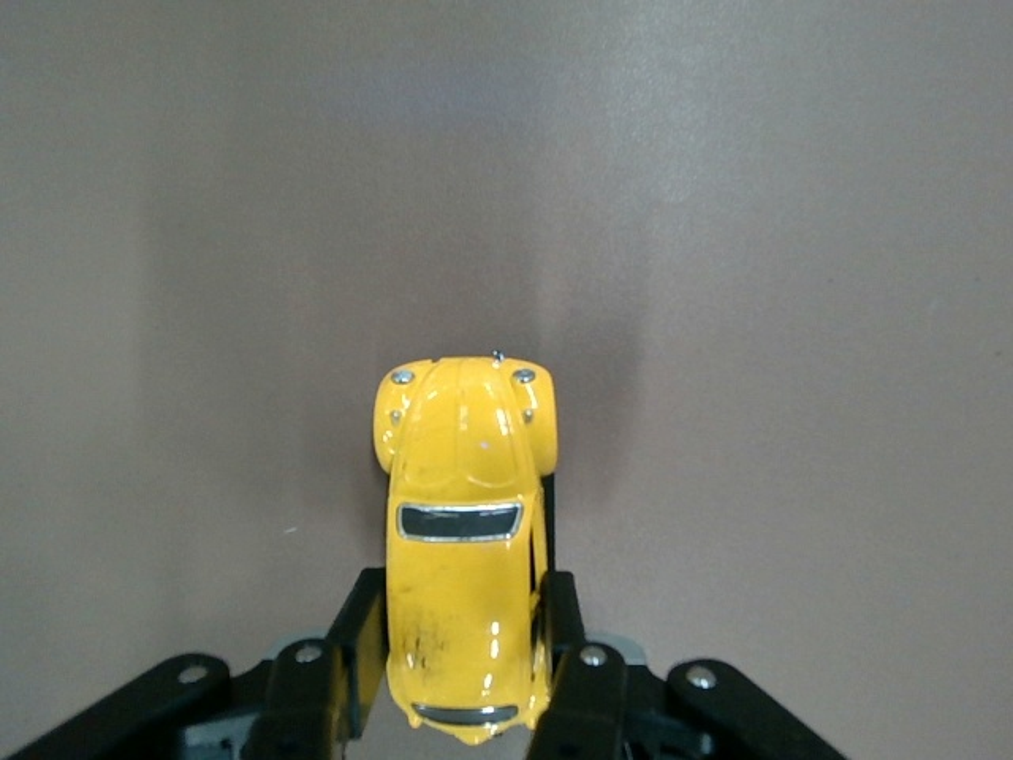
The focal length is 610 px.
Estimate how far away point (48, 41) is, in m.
0.166
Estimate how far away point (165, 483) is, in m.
0.174
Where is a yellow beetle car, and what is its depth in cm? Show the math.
Position in the image: (462, 423)
Edge pixels: (386, 554), (548, 545)
Size in pixels = sqrt((548 - 386)**2 + (554 - 545)**2) = 162 px
Physical size ~ 4.0 cm
Distance = focal length * physical size / size in pixels = 610 * 4.0 / 162 = 15.1 cm
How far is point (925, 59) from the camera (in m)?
0.165
